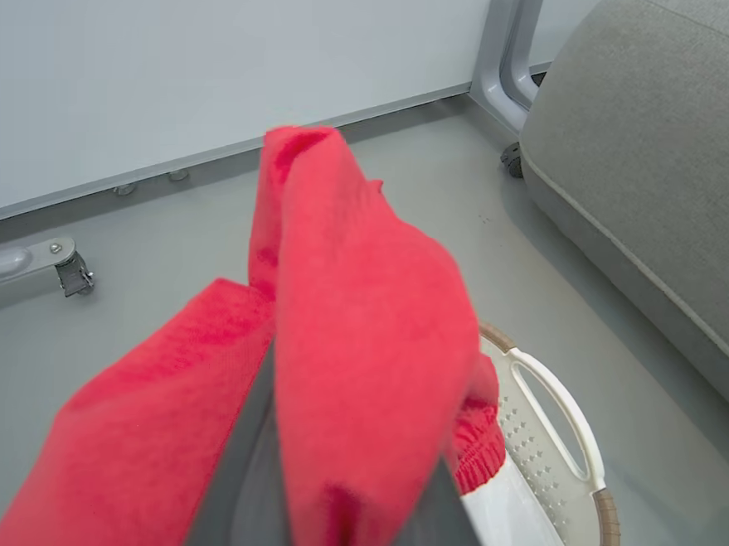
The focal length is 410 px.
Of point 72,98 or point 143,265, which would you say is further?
point 143,265

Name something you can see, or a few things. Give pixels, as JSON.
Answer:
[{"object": "red garment", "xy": [361, 304]}]

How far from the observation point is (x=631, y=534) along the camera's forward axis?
1.396 ft

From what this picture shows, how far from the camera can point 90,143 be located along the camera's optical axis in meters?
0.517

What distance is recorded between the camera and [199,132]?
0.582 metres

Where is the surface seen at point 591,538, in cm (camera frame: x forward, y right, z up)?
(31.5, 16.6, -19.5)

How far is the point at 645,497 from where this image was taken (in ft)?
1.463

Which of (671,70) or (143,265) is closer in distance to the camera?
(671,70)

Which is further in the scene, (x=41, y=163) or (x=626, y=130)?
(x=41, y=163)

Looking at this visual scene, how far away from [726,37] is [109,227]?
77.7 centimetres

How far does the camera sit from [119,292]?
54.7cm

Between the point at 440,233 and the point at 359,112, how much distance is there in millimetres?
253

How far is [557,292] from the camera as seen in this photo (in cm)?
58.6

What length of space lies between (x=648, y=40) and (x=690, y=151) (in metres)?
0.116

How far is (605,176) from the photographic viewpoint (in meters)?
0.469

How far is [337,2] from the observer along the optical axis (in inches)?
20.99

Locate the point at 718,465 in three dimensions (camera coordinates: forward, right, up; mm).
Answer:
(467, 382, -208)

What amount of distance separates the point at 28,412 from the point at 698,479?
29.90 inches
